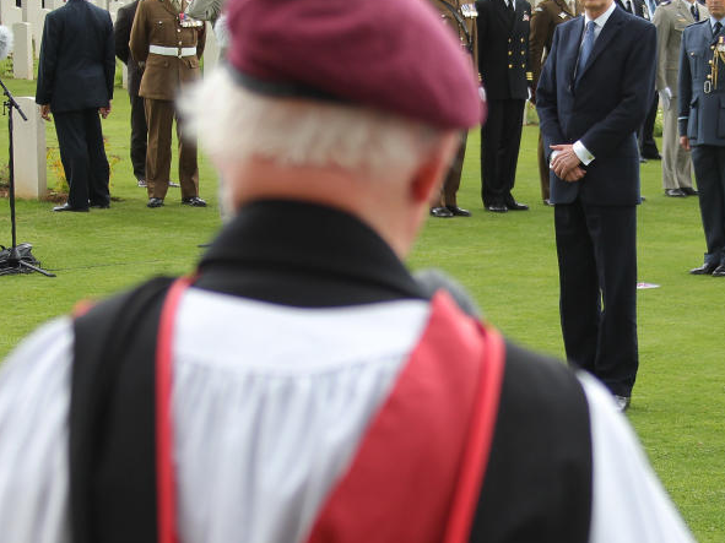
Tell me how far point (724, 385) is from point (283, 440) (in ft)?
19.5

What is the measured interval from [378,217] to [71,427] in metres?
0.38

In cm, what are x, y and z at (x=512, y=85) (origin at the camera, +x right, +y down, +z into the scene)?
(136, -169, 1280)

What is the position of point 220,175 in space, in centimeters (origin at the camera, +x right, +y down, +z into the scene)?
(-16, -11, 163)

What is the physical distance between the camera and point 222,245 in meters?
1.51

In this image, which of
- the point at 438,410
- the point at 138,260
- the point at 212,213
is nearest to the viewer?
the point at 438,410

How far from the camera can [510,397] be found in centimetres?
141

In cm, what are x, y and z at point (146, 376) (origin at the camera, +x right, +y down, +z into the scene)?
(-22, 11, 144)

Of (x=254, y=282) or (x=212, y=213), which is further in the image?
(x=212, y=213)

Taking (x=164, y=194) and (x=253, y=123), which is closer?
(x=253, y=123)

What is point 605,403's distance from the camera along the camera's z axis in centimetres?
146

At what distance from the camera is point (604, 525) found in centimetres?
140

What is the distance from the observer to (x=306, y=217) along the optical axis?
58.2 inches

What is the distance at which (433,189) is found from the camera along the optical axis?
1562 mm

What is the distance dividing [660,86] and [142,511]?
13.0m

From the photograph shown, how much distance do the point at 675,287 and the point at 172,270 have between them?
11.3 feet

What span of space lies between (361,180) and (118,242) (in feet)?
31.8

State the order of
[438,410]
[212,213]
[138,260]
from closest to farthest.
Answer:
[438,410] → [138,260] → [212,213]

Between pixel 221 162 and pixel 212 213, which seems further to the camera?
pixel 212 213

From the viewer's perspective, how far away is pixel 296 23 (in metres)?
1.45

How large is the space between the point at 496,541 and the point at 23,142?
11.8 m

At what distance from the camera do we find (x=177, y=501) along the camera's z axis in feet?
4.67

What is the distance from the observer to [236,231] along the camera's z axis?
4.93 feet
